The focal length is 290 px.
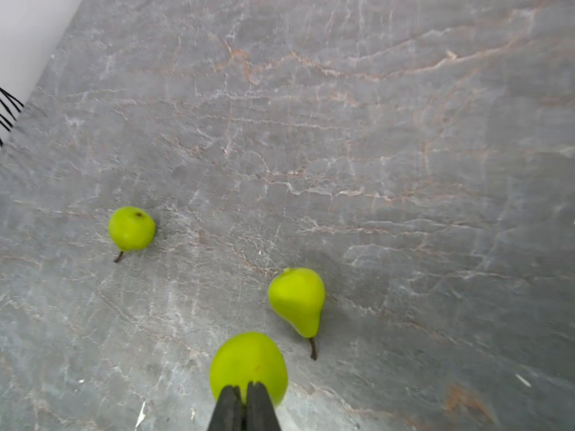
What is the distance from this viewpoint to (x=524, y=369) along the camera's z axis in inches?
5.70

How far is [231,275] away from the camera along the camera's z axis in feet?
0.624

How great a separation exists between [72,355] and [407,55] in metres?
0.311

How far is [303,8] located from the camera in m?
0.241

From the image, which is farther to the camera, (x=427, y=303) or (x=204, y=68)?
(x=204, y=68)

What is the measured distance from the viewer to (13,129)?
1.014ft

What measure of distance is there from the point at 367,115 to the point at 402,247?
0.268ft

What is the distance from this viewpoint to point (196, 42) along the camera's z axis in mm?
263

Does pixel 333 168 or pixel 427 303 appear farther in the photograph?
pixel 333 168

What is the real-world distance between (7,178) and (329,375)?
375mm

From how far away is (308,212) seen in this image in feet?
0.624

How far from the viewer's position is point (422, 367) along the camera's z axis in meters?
0.153

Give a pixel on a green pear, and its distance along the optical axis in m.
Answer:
[248,364], 0.107 m

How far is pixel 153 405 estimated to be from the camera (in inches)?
6.95

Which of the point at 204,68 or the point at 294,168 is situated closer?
the point at 294,168

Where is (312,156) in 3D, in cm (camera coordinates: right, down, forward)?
(1.5, -3.6, 20.1)

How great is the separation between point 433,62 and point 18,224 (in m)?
0.376

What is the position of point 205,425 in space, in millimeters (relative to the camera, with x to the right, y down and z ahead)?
(-49, 118, 166)
